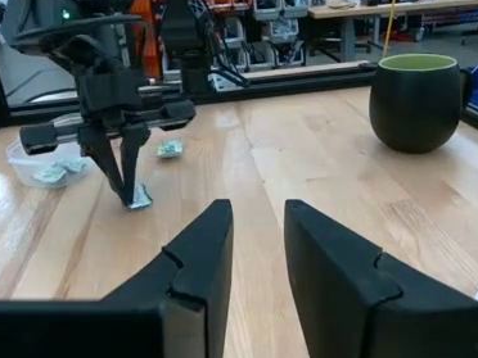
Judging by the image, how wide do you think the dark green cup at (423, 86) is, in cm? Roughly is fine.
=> 10 centimeters
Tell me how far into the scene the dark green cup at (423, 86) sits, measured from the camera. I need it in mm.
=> 456 millimeters
